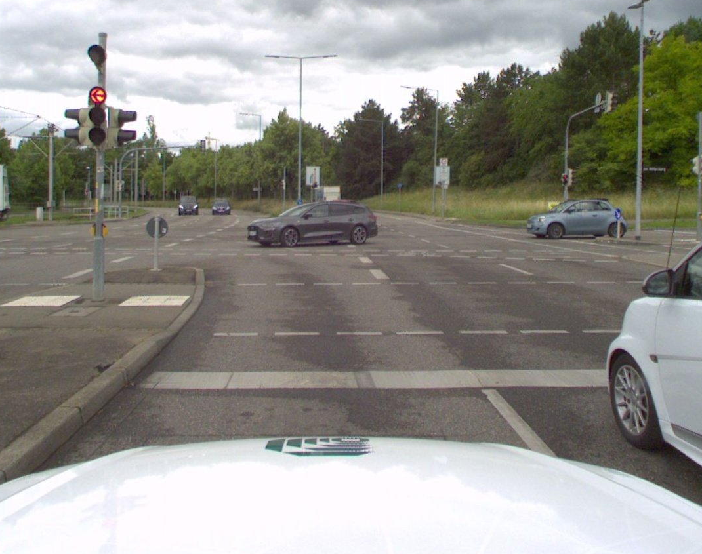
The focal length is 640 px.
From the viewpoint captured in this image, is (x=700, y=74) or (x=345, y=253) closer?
(x=345, y=253)

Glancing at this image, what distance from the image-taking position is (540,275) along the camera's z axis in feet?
41.4

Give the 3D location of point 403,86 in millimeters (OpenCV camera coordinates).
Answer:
(4490, -16784, 55563)

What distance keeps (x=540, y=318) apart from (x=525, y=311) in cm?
34

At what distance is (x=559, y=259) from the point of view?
625 inches

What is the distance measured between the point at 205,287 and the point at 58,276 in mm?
3805

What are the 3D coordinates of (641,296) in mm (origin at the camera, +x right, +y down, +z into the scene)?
(1726, 93, 3990)

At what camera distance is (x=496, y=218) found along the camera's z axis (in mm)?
42332

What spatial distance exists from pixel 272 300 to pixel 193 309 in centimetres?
129

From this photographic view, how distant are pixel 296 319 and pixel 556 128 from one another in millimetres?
53239

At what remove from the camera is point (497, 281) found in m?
11.7

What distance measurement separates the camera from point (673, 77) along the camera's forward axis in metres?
49.4

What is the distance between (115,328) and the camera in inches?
280

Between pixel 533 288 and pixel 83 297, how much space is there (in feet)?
23.3

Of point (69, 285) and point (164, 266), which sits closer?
point (69, 285)

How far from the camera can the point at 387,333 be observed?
7259 mm

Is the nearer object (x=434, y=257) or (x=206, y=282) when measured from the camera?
(x=206, y=282)

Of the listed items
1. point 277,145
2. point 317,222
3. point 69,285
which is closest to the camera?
point 69,285

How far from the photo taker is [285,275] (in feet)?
41.0

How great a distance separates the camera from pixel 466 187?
253 feet

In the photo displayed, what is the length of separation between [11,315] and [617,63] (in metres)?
54.4

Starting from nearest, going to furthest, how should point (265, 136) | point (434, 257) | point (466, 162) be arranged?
1. point (434, 257)
2. point (265, 136)
3. point (466, 162)

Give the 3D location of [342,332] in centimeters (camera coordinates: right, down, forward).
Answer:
(-13, 60, 732)
